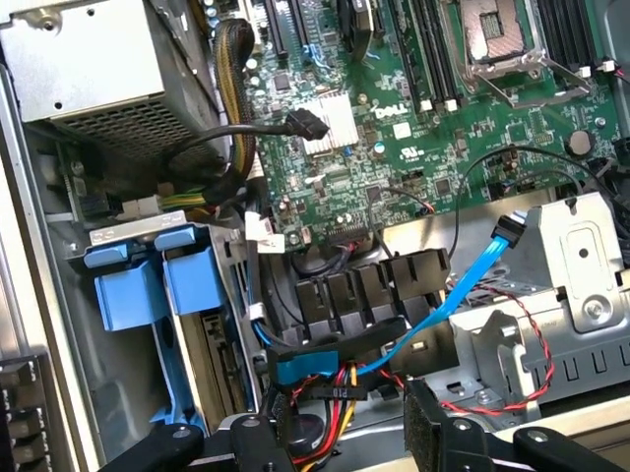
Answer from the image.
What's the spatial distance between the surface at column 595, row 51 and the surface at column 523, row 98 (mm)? Looks like 70 mm.
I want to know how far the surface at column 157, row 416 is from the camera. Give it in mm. About 212 mm from the camera.
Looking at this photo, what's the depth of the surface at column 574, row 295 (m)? I'd say 0.244 m.
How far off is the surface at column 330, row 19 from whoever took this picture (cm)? Roughly 32.0 cm.
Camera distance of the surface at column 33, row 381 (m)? It's roughly 0.308 m from the lens.
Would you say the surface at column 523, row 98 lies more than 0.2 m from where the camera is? Yes.
